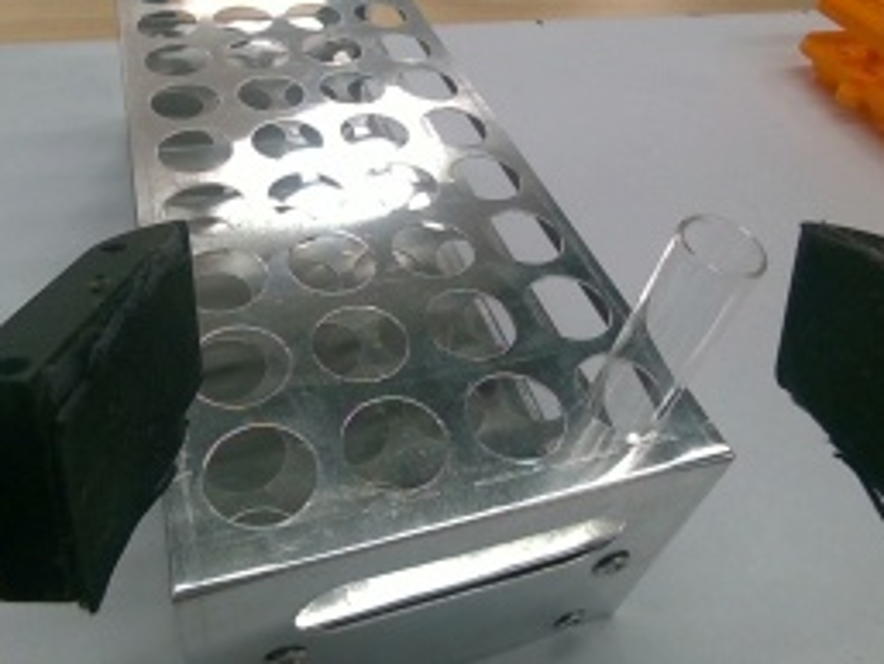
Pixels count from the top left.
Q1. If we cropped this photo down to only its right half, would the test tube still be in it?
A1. yes

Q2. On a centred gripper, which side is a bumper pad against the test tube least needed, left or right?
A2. left

